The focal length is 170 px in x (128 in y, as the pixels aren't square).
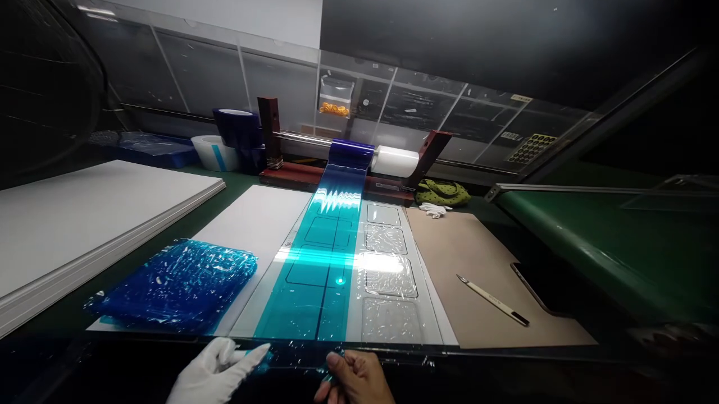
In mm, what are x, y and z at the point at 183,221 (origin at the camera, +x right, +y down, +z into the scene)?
(-434, 66, 435)

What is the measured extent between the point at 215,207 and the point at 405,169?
1.911 ft

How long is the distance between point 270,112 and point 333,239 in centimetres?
49.8

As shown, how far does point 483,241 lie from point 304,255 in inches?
22.01

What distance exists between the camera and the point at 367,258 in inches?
16.91

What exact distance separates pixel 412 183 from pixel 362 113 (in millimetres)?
364

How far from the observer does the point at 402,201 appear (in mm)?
591

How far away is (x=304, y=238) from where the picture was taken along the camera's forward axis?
0.448 metres

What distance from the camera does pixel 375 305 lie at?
1.102ft

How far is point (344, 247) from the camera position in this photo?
45.0 cm

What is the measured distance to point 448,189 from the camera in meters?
0.761

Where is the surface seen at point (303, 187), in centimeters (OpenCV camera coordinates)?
(-19.0, -6.7, 61.7)

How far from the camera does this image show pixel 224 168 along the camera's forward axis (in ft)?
2.116

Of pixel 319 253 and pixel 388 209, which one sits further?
pixel 388 209

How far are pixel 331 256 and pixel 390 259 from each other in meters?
0.147

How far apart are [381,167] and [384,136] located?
22.9cm

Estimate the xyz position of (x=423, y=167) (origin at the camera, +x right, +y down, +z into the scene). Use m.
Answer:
(0.226, -0.151, 0.584)

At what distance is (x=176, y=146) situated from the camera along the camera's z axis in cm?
60.6

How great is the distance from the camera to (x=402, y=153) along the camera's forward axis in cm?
55.9
